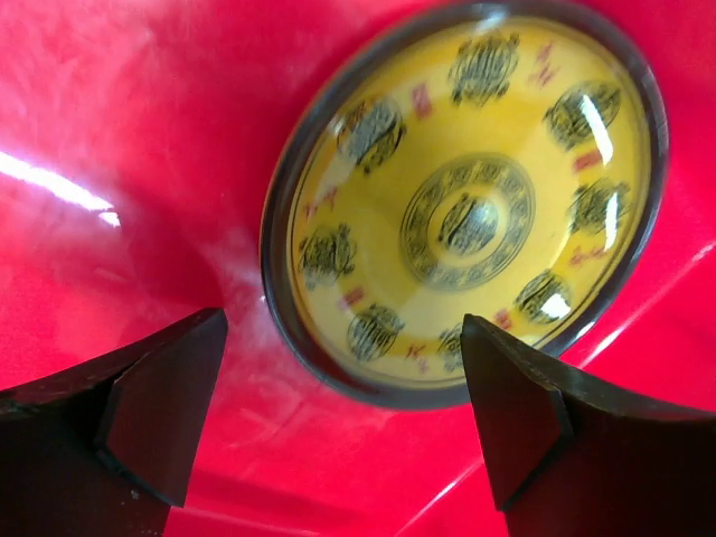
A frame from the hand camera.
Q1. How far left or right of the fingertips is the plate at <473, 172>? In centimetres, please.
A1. Right 4.6 cm.

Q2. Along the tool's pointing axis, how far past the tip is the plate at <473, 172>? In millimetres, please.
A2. 42 mm.

